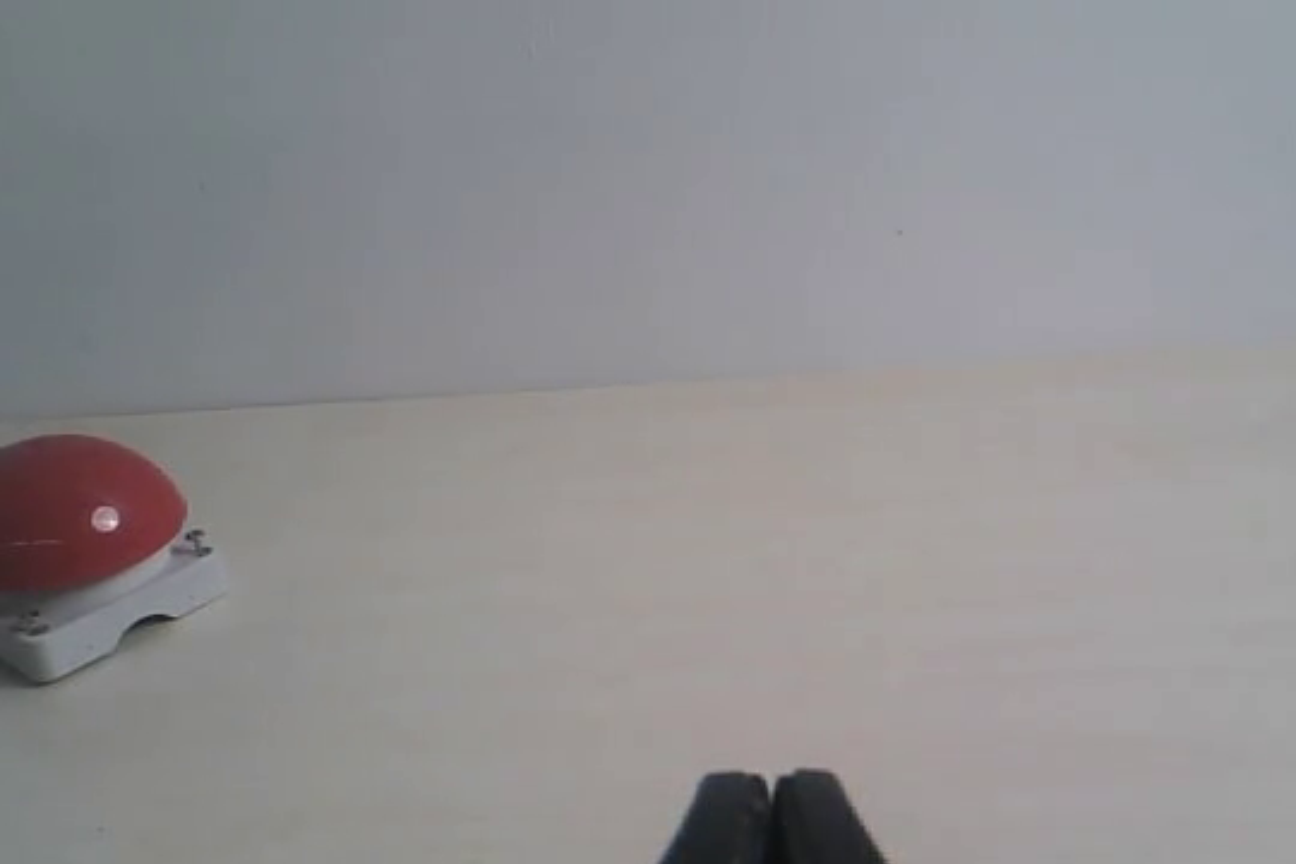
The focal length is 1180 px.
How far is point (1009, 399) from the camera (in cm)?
65.1
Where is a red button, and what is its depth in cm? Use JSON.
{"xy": [85, 514], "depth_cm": 46.5}
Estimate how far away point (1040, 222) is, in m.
0.65
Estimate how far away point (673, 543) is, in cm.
53.8
